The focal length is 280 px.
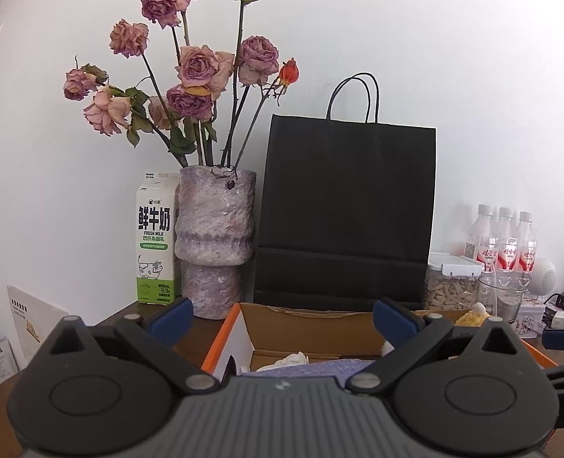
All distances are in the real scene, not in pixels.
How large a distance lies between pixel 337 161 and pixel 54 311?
2.863 ft

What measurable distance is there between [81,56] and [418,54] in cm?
87.5

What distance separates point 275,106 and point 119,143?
1.192 ft

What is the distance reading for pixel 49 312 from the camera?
0.625 m

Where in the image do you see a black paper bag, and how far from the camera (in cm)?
(346, 218), 39.5 cm

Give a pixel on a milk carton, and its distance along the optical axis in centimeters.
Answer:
[156, 237], 44.8 centimeters

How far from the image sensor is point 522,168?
0.441m

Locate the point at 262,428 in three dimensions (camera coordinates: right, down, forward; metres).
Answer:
(-0.004, 0.038, 0.044)

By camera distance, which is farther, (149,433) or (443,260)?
(443,260)

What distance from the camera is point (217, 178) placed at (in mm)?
398

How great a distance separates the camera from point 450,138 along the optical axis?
0.462 m

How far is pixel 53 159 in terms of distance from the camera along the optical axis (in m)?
0.577

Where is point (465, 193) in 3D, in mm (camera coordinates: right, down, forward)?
(360, -70, 468)

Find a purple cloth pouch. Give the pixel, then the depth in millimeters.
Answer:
[307, 369], 233 millimeters

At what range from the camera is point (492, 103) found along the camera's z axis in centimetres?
43.9

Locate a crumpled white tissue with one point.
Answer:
[286,359]

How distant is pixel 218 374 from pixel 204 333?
19.2cm

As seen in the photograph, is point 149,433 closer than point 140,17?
Yes

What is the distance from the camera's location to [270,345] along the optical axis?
33.5 centimetres

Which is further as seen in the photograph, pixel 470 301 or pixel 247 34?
pixel 247 34

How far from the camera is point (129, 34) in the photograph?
31.0 centimetres
